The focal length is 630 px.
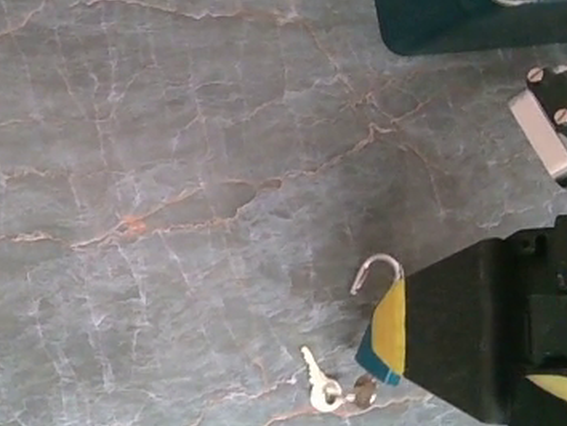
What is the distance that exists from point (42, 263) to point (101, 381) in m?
0.054

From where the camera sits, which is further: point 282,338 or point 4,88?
point 282,338

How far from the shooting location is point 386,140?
1.023 ft

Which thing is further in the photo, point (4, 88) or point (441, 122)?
point (441, 122)

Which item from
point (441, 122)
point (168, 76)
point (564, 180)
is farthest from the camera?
point (441, 122)

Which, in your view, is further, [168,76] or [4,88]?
[168,76]

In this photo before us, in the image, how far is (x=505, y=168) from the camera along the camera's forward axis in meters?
0.336

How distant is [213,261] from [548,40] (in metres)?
0.208

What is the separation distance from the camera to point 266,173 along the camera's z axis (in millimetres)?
288

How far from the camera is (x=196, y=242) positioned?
273 millimetres

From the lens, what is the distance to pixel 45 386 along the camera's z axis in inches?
9.68

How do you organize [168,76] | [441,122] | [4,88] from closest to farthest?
[4,88], [168,76], [441,122]

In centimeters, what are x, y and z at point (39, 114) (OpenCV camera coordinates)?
(-10.2, -4.1, 25.1)

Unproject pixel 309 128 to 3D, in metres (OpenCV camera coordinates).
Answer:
(0.012, -0.039, 0.297)

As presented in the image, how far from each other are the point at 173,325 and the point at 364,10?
0.177 metres

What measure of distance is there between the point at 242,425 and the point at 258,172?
0.361 feet

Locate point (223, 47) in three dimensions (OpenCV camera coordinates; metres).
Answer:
(-0.028, -0.076, 0.284)

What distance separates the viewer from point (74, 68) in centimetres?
25.8

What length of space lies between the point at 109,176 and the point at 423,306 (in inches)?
5.28

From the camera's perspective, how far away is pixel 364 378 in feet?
0.977

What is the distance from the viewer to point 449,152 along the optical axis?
32.4 centimetres

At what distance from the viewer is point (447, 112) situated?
1.068 ft

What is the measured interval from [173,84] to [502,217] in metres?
0.177
